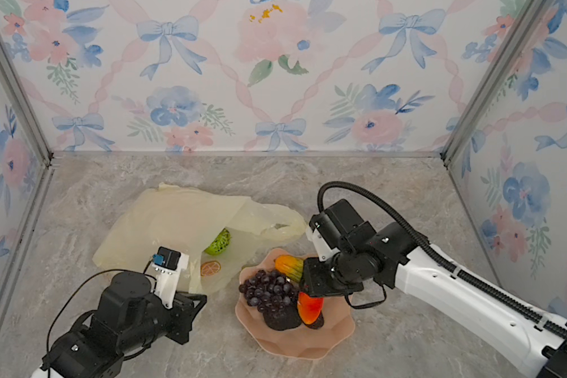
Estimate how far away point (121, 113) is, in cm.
117.0
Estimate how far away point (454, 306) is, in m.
0.511
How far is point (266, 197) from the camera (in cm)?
115.0
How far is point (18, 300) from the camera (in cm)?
95.6
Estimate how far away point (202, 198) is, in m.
0.908
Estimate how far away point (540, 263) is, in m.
0.929
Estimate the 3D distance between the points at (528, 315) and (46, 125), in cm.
116.3
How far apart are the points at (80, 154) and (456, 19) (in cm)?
104.5
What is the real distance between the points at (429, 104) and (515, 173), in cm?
27.8
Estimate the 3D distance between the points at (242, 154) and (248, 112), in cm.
14.7
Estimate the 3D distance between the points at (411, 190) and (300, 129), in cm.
35.3
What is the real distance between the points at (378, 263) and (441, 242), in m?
0.588
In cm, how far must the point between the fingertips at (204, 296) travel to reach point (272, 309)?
17.5
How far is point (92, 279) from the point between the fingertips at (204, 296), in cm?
21.3
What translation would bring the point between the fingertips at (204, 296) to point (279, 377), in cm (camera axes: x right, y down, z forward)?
14.8, 18.2, 8.3
